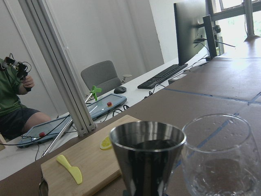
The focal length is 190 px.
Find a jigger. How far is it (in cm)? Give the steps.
Position in the image: (147, 164)
Edge pixels: (116, 158), (178, 158)
Size in pixels = 178 - 116 = 62 px
Physical size ≈ 5.5 cm
Depth = focal length · physical size / size in pixels = 190 · 5.5 / 62 = 16.9 cm
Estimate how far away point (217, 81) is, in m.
0.79
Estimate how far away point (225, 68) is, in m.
0.89
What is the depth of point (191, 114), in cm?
61.2
